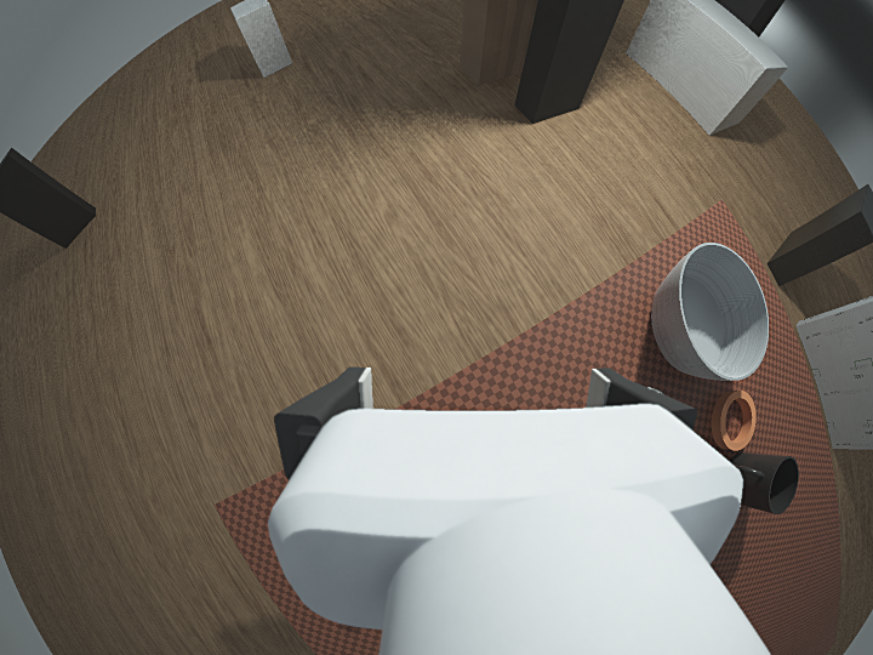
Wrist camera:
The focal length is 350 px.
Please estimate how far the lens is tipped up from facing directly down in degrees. 12 degrees
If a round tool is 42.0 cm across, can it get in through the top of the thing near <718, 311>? no
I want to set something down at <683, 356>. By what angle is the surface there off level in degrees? 81 degrees
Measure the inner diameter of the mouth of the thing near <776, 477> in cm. 8.6 cm
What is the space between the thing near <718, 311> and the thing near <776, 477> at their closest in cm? 13.8 cm
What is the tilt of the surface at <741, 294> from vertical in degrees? 9 degrees
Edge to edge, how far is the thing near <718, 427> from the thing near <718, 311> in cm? 4.7 cm
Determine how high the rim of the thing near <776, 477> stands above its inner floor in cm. 10.7 cm
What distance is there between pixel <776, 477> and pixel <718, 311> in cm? 31.8 cm
